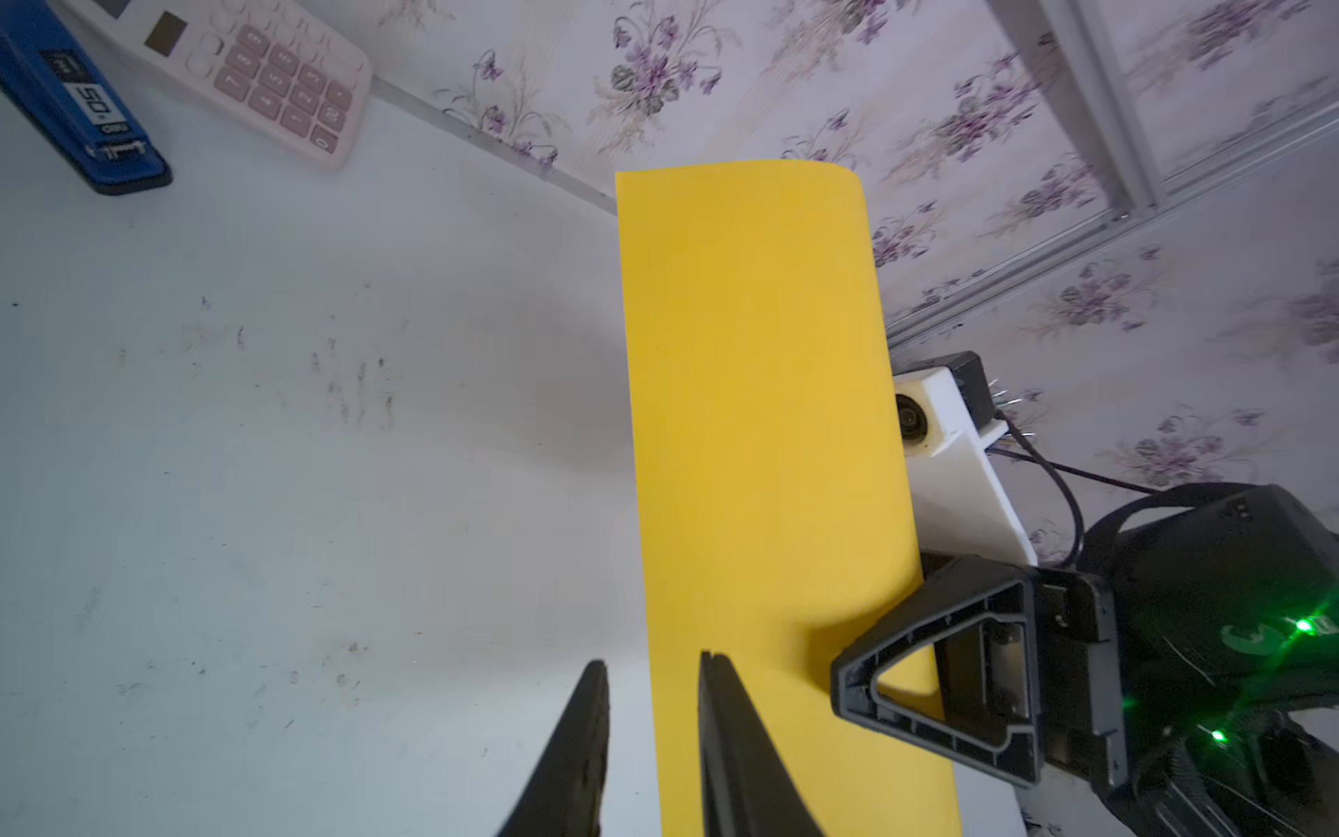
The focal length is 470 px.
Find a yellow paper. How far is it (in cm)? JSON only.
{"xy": [774, 498], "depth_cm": 16.3}
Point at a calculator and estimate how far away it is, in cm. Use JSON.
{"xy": [253, 54], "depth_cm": 32.2}
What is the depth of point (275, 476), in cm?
27.0
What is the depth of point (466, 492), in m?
0.332
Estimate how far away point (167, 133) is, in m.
0.292
